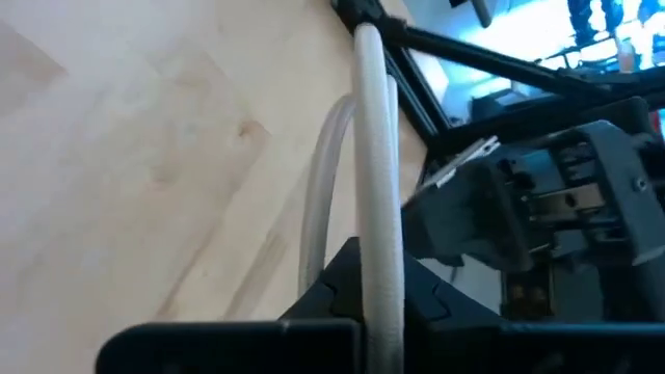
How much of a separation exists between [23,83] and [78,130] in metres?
0.04

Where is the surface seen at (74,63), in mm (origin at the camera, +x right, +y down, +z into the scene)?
(-171, -83, 217)

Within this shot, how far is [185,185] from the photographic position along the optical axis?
258 mm

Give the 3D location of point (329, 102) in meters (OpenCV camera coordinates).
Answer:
(-0.007, -0.103, 0.391)

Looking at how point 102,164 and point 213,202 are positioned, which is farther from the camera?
point 213,202

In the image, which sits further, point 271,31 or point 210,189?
point 271,31

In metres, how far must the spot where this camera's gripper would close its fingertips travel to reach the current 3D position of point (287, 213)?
0.22

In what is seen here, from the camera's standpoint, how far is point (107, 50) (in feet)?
0.76

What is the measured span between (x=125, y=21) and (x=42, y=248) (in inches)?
6.55

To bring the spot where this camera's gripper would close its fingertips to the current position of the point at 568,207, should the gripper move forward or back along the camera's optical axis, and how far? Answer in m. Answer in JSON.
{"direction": "forward", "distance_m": 0.035}

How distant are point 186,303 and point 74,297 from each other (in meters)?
0.07

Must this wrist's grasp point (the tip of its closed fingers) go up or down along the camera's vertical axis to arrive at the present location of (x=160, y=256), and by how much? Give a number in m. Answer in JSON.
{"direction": "down", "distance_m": 0.027}

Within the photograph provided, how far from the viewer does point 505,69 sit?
42.2 centimetres

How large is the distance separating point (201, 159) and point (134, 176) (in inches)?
2.01

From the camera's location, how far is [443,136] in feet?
1.77

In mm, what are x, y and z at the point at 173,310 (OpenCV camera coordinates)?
(-116, 85, 238)

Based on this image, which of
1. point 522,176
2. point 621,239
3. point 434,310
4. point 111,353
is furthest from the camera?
point 522,176

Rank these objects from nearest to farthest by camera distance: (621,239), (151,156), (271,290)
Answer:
(621,239)
(151,156)
(271,290)

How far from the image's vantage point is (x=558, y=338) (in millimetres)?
35

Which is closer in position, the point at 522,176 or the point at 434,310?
the point at 434,310

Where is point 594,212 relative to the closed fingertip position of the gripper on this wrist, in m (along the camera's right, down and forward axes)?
(0.098, -0.010, 0.029)

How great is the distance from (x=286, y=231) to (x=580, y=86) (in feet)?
1.31

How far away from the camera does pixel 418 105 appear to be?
0.51 m

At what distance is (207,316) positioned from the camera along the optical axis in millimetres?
255

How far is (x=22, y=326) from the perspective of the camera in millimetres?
182

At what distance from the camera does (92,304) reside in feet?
0.67

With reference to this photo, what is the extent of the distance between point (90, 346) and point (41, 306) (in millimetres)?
36
